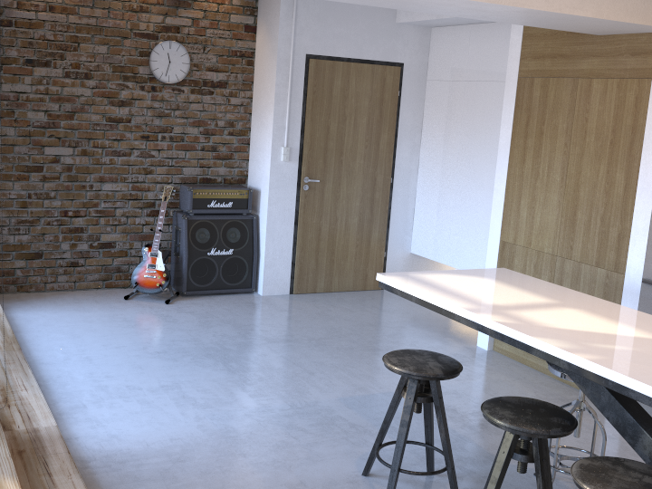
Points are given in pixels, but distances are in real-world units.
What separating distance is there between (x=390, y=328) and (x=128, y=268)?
2.35 meters

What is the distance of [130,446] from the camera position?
155 inches

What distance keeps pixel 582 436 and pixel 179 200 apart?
389 centimetres

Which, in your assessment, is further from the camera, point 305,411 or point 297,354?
point 297,354

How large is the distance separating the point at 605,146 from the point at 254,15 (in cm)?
342

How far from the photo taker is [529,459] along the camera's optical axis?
10.1 ft

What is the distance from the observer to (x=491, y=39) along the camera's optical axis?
672cm

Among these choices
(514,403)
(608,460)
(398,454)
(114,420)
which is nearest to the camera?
(608,460)

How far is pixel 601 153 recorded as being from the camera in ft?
16.6

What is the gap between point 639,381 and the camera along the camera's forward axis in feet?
8.82

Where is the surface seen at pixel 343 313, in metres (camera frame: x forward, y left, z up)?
(6.74, -0.14, -0.58)

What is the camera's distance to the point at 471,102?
6965mm

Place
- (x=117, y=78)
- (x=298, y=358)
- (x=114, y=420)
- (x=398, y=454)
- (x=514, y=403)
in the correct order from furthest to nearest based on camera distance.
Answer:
(x=117, y=78) > (x=298, y=358) > (x=114, y=420) > (x=398, y=454) > (x=514, y=403)

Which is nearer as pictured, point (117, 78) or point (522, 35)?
point (522, 35)

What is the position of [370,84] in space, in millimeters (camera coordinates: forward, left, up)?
(7227, -401, 1437)

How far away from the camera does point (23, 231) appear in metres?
6.46

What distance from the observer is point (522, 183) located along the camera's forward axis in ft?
18.6

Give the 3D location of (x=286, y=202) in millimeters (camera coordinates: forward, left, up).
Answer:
(7056, 348, 371)

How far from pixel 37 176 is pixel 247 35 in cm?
220

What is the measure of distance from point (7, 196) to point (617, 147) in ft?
14.9

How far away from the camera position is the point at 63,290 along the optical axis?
6.71 meters

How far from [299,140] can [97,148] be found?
1.73 m

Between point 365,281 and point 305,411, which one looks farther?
point 365,281
